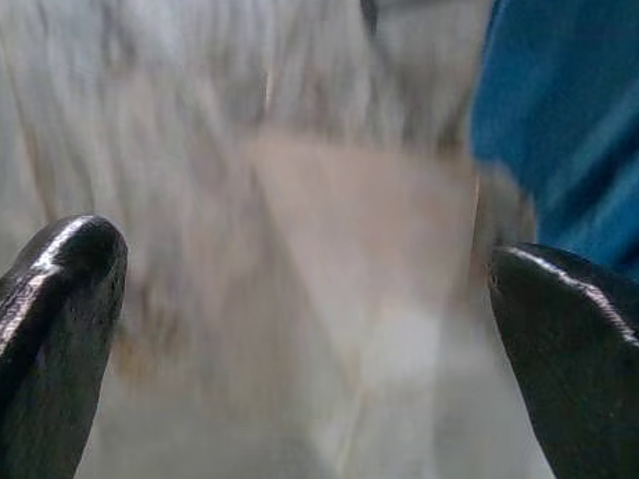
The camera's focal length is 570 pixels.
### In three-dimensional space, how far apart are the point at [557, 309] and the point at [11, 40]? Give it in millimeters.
~1023 mm

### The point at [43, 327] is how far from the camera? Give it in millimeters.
~64 mm

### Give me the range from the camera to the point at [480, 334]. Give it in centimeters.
~65.0 cm

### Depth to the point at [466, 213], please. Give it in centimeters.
~71.0 cm

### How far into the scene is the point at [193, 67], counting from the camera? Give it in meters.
~0.822 m

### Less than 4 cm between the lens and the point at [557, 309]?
nope

